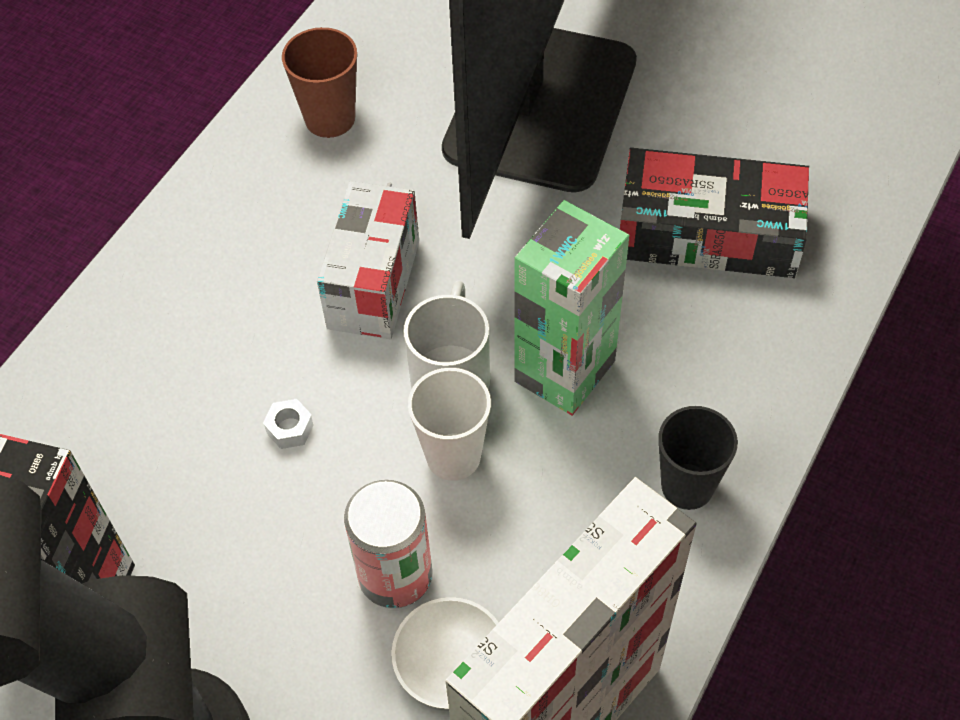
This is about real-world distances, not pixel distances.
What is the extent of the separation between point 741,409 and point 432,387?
0.978 ft

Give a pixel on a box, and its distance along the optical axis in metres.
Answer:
(568, 306), 1.164 metres

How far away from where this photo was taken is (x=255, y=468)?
1285mm

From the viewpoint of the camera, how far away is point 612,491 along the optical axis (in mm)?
1264

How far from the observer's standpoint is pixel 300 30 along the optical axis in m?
1.586

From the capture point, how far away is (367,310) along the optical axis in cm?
132.1

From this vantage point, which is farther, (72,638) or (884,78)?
(884,78)

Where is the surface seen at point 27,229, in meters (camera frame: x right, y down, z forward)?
(-0.753, -0.217, 2.311)

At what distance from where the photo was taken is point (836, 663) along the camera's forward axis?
188.1cm

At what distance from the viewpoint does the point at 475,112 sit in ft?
3.942

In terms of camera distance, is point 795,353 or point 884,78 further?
point 884,78

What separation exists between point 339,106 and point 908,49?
637mm

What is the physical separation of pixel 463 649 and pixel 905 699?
2.988ft

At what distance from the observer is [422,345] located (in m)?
1.326

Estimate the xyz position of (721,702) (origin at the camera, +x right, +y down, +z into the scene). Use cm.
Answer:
(32.3, 45.8, 185.6)

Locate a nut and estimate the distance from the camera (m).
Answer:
[283, 414], 1.303 m

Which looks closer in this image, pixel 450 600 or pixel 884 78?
pixel 450 600

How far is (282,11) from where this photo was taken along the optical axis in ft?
8.437

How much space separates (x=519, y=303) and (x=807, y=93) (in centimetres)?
50.7
